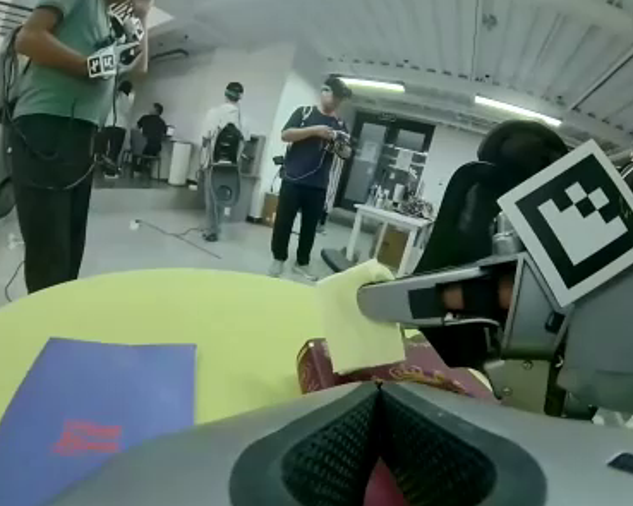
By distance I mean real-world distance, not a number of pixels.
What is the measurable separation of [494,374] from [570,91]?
4215mm

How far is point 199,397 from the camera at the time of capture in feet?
0.66

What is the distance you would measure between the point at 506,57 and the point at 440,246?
3414mm

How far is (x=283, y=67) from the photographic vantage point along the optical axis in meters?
3.51

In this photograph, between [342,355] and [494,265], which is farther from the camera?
[342,355]

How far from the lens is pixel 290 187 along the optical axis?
220.3 cm

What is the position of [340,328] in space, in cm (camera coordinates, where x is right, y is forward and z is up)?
(1.8, 20.4, -6.1)

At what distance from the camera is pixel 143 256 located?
2.20 meters

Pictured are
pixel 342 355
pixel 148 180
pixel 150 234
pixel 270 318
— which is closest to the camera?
pixel 342 355

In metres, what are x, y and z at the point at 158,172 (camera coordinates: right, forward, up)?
(-2.871, 4.405, 1.419)

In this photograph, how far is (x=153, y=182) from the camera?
162.57 inches

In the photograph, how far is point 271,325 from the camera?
337 mm

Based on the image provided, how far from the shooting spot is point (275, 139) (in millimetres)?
3842

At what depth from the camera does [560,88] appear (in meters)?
2.08

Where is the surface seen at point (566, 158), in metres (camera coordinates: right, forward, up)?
(0.119, 0.086, 0.048)

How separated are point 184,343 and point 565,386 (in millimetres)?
314

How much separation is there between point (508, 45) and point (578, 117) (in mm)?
1739

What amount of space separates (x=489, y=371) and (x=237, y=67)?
5.07m

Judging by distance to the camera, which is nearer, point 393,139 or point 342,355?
point 342,355

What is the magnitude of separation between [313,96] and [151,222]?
316.2 cm

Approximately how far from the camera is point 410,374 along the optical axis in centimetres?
20.7

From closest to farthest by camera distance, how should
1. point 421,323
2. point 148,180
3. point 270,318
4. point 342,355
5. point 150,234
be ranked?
point 421,323
point 342,355
point 270,318
point 150,234
point 148,180

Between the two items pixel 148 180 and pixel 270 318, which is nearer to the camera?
pixel 270 318
